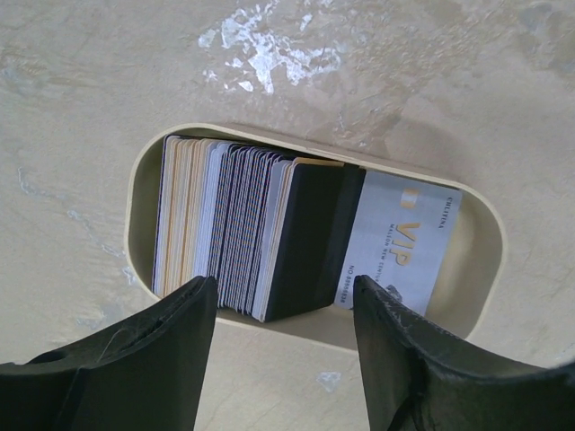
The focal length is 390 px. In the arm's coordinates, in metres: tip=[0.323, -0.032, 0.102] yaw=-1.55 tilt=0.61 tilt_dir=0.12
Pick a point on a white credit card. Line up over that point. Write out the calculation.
White credit card: at (408, 208)
Spot straight below the gripper: (294, 250)
Gap right in the picture ≈ 0.062 m
Gap up in the picture ≈ 0.015 m
Picture right, in the arm's axes = (cos(yaw), sin(yaw)) = (cos(-1.55), sin(-1.55)) = (0.021, -1.000)
Picture up, in the arm's axes = (-sin(yaw), cos(yaw)) = (1.000, 0.021)
Move = gap right × picture right + gap up × picture up = 0.062 × (0.021, -1.000) + 0.015 × (1.000, 0.021) = (0.016, -0.062) m
New position = tip + move = (0.323, -0.032) + (0.016, -0.062) = (0.339, -0.094) m
Length of the move = √(0.016² + (-0.062)²) = 0.064 m
Lined up to begin with (within 0.02 m)? 0.064 ≥ 0.02, so no
